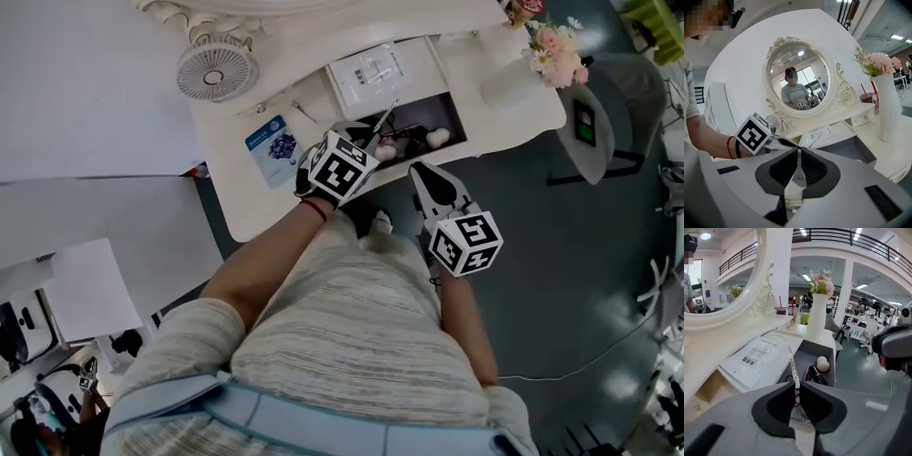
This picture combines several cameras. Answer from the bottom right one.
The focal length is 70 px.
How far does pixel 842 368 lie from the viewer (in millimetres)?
1226

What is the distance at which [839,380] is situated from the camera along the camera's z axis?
40.25 inches

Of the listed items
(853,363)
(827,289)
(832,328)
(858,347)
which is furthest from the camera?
(858,347)

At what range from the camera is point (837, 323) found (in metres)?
2.34

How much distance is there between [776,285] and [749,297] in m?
0.26

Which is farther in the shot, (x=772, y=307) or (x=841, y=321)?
(x=841, y=321)

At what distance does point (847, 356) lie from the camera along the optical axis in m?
1.54

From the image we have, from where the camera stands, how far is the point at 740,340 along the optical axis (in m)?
0.21

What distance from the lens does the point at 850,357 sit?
151.9cm

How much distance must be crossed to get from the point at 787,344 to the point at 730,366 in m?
0.16

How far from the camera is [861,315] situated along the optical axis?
7.208ft

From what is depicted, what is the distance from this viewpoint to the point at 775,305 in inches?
19.29

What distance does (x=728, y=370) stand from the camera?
0.388ft

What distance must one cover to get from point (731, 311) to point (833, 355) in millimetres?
396

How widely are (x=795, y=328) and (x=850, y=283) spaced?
242.9cm

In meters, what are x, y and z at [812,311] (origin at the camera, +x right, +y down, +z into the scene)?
(0.068, -0.152, 0.353)

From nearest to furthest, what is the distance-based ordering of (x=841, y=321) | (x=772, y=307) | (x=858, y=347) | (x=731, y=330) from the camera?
(x=731, y=330) < (x=772, y=307) < (x=858, y=347) < (x=841, y=321)

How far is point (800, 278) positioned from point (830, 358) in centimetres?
506.6

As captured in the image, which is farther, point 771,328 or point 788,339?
point 771,328

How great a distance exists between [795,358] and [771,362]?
0.408ft

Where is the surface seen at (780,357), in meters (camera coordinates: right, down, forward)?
(-0.044, 0.039, 0.186)

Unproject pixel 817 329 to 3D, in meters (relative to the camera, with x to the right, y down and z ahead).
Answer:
(0.098, -0.063, 0.372)

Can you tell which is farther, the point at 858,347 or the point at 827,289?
the point at 858,347
